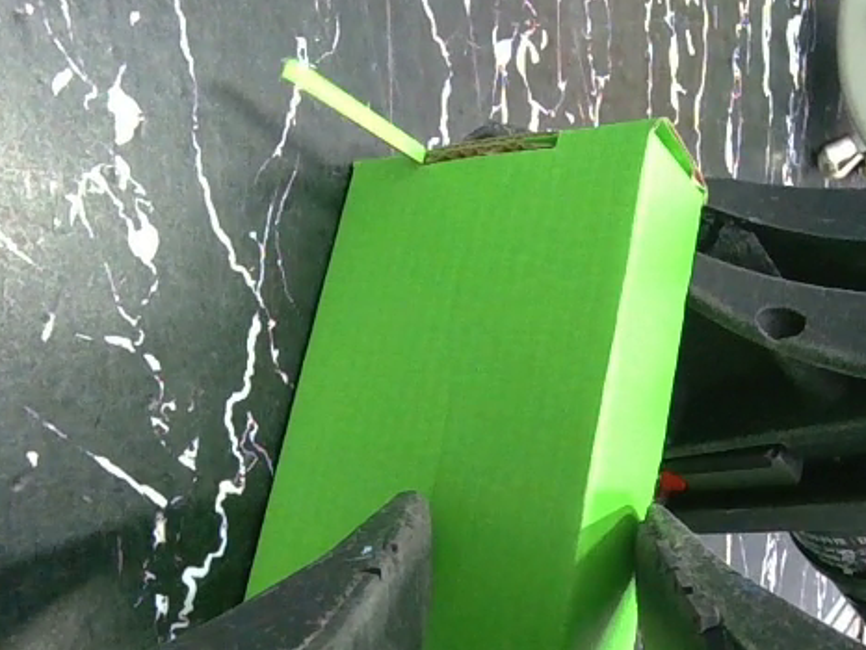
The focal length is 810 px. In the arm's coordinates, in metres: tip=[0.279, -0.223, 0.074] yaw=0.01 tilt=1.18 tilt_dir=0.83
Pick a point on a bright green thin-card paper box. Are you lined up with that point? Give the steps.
Bright green thin-card paper box: at (482, 396)
Where the gripper would land, going straight down: (294, 472)
Error right in the image: about -0.003 m
Error up in the image: about 0.020 m
Image right, in the arm's axes = (cos(yaw), sin(yaw)) = (cos(0.01), sin(0.01)) = (1.000, 0.010)
Image up, in the arm's axes = (-sin(yaw), cos(yaw)) = (-0.010, 1.000)
Move = error right * image right + error up * image up = -0.003 * (1.000, 0.010) + 0.020 * (-0.010, 1.000) = (-0.003, 0.020) m
Goal = tip + move = (0.279, -0.223) + (-0.003, 0.020) = (0.276, -0.203) m
Distance to move = sqrt((-0.003)^2 + 0.020^2) = 0.02022 m
Lined up (within 0.02 m)? 0.02022 >= 0.02, so no
